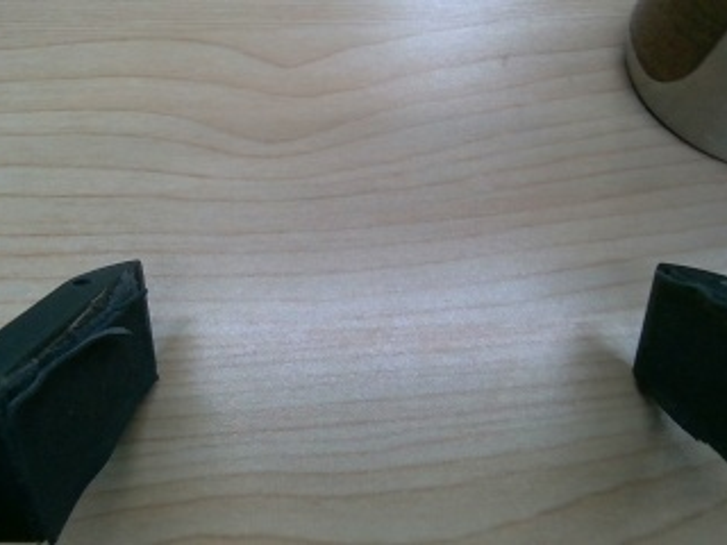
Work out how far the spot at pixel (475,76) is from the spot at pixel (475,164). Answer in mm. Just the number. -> 28
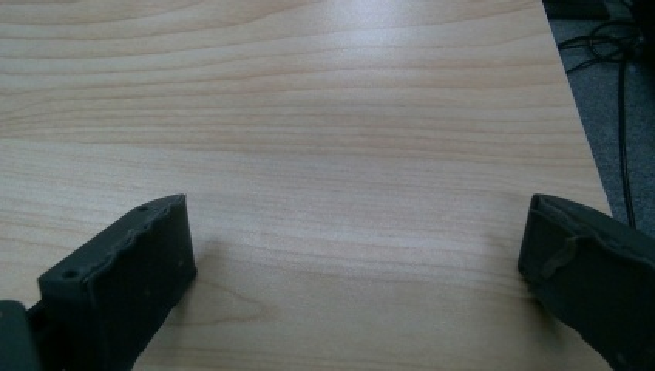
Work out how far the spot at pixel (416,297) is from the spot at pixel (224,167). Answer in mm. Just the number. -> 76
